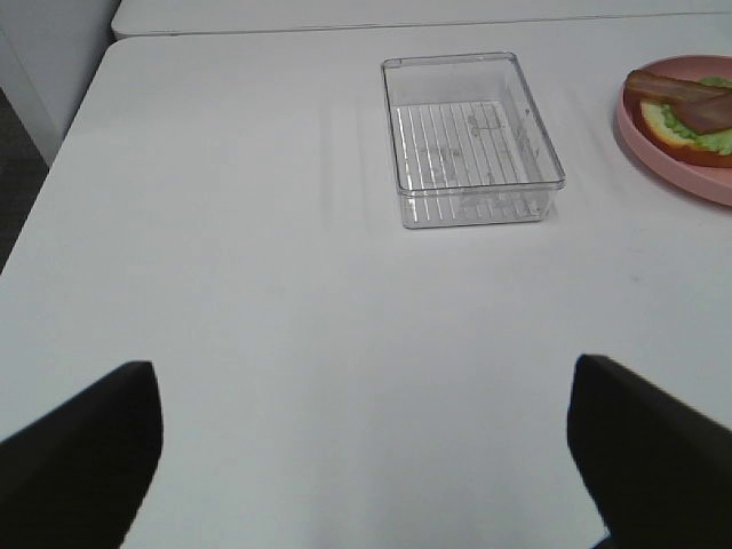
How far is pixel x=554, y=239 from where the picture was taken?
46.9 cm
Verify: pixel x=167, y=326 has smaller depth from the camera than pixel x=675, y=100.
yes
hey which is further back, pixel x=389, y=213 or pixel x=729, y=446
pixel x=389, y=213
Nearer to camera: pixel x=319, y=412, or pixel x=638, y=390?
pixel x=638, y=390
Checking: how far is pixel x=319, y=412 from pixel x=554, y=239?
24.0 cm
